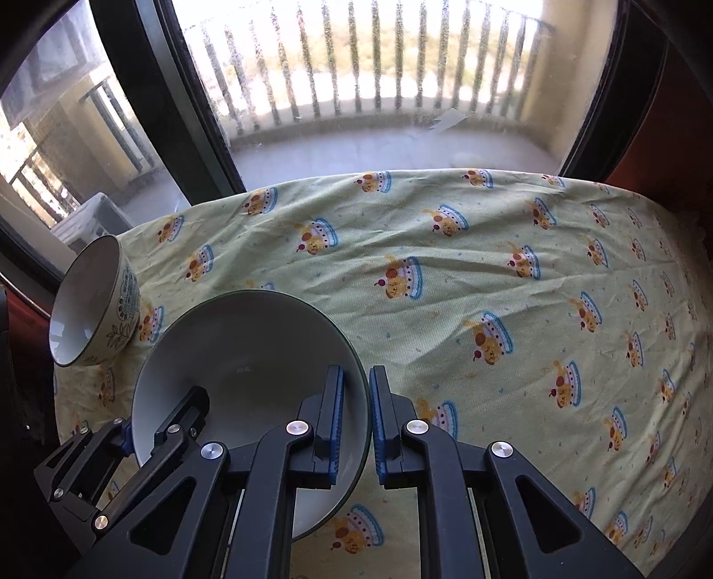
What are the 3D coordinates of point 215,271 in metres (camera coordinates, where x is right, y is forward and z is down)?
(-0.124, 0.222, -0.030)

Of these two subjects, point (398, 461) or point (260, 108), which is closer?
point (398, 461)

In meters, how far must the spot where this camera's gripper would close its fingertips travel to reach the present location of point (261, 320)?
0.061

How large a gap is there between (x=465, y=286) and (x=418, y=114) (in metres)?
0.347

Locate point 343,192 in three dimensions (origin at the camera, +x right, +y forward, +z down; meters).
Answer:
(-0.011, 0.249, -0.109)

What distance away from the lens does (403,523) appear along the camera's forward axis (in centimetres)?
13.6

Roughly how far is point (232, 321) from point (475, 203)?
0.238 m

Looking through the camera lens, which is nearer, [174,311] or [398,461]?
[398,461]

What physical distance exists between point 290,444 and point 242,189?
0.524 meters

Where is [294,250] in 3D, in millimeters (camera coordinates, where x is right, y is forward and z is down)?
(-51, 227, -47)

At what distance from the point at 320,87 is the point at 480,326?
40.0 centimetres

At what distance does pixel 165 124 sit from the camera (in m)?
0.254

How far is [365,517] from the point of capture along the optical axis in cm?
13.9

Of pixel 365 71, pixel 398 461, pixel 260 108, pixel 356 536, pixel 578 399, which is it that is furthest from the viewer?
pixel 260 108

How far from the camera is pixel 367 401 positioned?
104 millimetres

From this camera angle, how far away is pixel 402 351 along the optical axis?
0.186m

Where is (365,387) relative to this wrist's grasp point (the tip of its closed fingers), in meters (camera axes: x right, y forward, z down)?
(0.003, -0.021, -0.003)

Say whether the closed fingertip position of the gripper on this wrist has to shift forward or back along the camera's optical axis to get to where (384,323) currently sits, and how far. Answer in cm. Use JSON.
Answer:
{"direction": "forward", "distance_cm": 6.7}

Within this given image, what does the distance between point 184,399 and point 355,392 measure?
9.5 centimetres

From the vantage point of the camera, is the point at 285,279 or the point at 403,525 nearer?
the point at 403,525

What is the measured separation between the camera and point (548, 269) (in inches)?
8.16

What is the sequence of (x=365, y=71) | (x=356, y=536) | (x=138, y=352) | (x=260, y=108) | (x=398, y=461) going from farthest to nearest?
(x=260, y=108), (x=365, y=71), (x=138, y=352), (x=356, y=536), (x=398, y=461)

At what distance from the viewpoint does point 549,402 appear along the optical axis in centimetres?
16.1

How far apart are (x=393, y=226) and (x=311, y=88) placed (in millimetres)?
294

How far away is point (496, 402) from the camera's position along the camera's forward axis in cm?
16.7

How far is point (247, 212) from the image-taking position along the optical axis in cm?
25.1

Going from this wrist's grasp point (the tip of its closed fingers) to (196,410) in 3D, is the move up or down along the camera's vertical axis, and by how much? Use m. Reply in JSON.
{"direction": "down", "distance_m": 0.020}
